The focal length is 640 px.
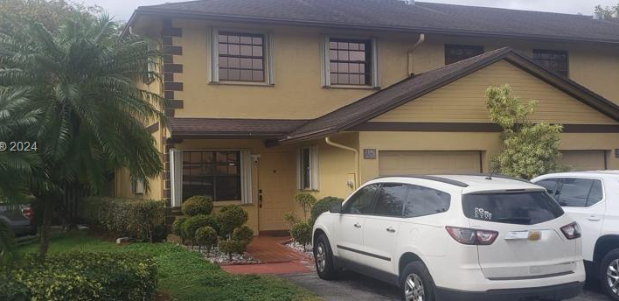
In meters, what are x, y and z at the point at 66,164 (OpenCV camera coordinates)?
(-3.01, 0.17, 7.89)

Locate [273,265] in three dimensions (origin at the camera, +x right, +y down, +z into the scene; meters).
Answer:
(-0.67, 2.11, 11.72)

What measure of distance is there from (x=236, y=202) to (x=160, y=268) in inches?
205

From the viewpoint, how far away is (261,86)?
15.6 m

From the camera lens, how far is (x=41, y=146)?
25.1 feet

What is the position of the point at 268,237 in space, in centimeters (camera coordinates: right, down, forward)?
(-101, 215, 1580)

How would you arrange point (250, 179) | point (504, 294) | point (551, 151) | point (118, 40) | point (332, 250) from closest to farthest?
1. point (504, 294)
2. point (118, 40)
3. point (332, 250)
4. point (551, 151)
5. point (250, 179)

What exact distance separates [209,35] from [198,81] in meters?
1.13

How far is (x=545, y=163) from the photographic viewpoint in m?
13.0

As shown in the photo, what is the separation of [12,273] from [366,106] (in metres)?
8.61

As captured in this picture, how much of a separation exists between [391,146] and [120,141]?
6620 mm

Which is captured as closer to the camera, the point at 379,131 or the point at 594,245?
the point at 594,245

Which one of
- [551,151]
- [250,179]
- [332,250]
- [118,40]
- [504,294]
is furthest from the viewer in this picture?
[250,179]

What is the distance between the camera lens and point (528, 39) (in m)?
17.6

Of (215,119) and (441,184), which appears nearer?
(441,184)

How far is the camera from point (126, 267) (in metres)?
7.79

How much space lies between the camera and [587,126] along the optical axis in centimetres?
1472

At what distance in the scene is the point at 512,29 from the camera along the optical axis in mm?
17949

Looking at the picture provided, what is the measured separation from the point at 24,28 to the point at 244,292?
14.6 ft

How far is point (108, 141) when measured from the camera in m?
7.82

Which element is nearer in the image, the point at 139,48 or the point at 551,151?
the point at 139,48

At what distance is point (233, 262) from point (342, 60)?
6.66 meters

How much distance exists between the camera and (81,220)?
20299 millimetres
